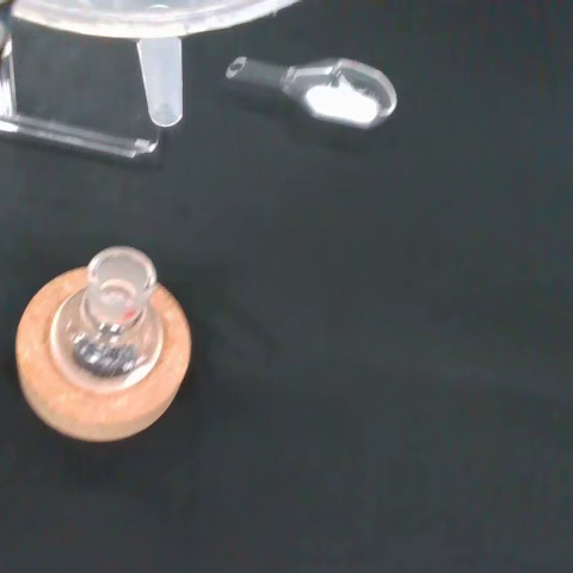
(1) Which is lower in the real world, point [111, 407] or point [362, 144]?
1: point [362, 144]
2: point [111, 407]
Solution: 1
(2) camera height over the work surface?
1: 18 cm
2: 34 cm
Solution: 2
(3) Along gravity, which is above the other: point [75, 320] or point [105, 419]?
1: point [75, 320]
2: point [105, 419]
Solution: 1
